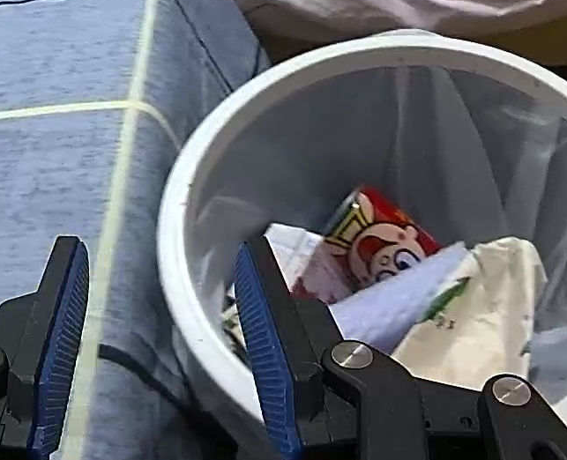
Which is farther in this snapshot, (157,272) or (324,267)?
(324,267)

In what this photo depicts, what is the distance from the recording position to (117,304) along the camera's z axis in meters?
0.23

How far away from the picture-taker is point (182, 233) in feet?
0.78

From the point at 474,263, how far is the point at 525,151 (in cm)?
9.3

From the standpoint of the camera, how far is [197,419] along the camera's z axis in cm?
26.7

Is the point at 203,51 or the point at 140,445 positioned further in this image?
the point at 203,51

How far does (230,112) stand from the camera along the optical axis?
0.921 feet

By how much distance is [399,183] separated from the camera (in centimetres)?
35.7

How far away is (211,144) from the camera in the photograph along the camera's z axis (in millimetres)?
270

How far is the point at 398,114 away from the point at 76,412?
0.25 metres

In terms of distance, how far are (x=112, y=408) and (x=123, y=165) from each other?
129 millimetres

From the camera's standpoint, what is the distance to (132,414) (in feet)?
0.69

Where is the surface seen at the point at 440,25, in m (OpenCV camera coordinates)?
(0.191, -0.223, 0.581)

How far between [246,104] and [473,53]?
0.457ft

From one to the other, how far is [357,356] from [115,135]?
0.773ft

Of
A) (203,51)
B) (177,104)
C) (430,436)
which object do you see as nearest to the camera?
(430,436)

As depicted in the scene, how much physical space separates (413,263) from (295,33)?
38.7 centimetres

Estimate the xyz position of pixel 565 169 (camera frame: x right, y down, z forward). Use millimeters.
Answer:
(166, -26, 286)

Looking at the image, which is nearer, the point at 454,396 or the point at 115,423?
the point at 454,396

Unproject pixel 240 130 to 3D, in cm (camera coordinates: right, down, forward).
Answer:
(-2.3, -5.3, 28.6)

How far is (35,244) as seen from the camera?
244mm

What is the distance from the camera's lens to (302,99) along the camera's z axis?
30.9cm

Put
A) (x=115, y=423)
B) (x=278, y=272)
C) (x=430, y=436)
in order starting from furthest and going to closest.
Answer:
1. (x=115, y=423)
2. (x=278, y=272)
3. (x=430, y=436)
